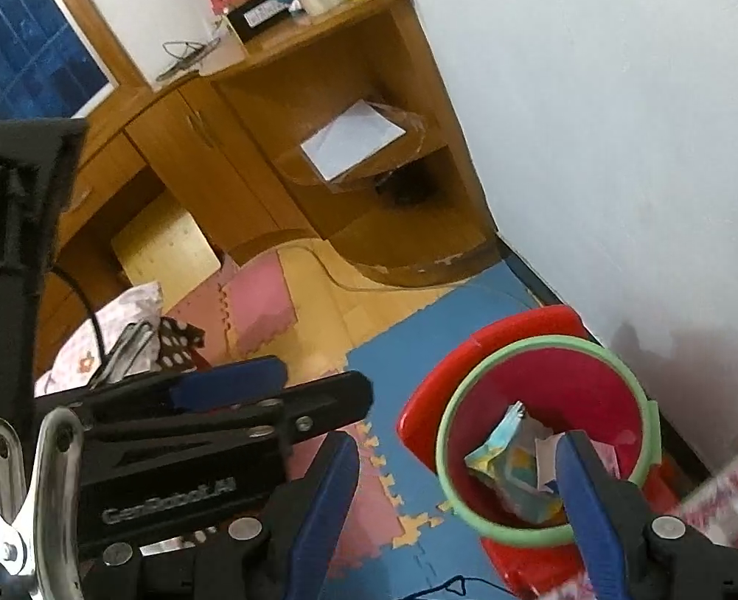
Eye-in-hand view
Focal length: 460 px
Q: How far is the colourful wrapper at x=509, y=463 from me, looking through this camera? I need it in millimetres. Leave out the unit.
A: 518
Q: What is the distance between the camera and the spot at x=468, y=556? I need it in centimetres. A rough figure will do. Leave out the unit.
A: 82
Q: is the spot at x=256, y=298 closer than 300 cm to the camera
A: Yes
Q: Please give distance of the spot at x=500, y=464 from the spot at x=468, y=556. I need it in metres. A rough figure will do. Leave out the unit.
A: 0.45
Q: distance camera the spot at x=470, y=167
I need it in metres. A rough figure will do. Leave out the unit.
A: 0.98
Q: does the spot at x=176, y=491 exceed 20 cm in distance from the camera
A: No
